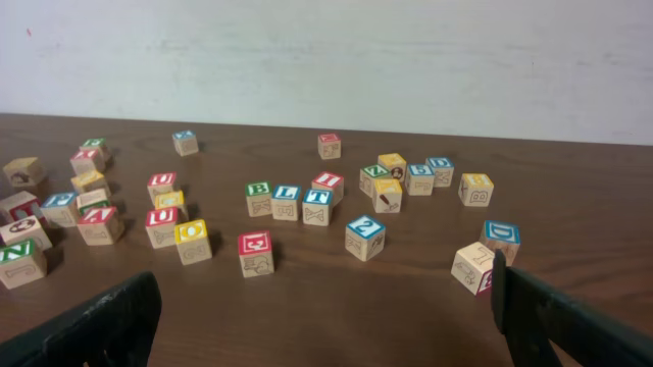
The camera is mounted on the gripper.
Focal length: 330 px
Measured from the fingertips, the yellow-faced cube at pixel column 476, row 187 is 360mm away.
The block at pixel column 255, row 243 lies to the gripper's left.
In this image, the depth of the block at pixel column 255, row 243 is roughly 314mm.
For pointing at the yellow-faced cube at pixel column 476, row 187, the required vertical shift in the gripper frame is down.
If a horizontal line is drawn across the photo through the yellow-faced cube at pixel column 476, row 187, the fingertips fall below it.
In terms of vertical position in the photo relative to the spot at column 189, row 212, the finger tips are further down.
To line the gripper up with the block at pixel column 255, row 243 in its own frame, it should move 66mm to the left and 112mm down.
